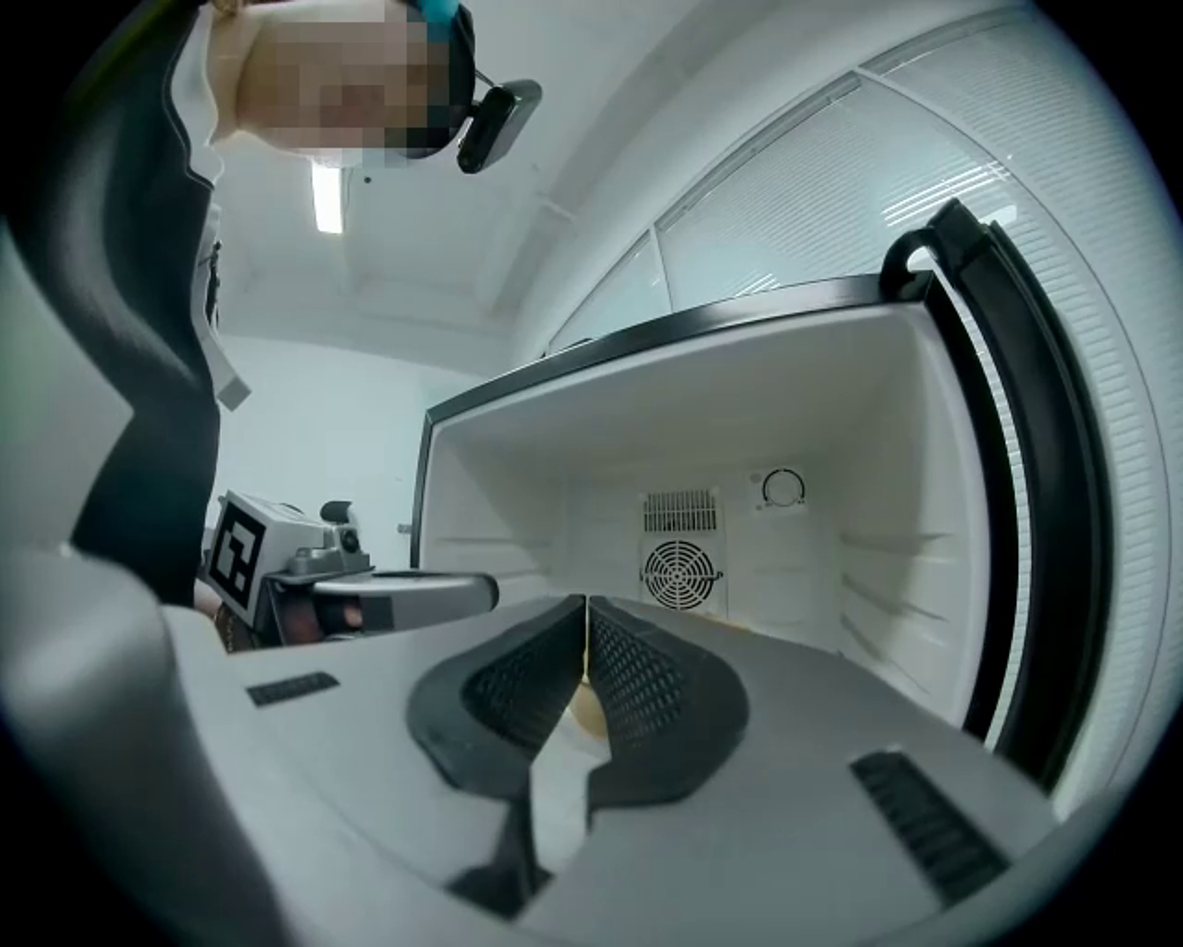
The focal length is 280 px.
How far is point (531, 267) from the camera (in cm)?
217.8
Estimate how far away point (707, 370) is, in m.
0.153
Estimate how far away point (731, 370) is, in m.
0.149
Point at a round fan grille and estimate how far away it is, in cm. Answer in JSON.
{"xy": [677, 572], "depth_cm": 30.6}
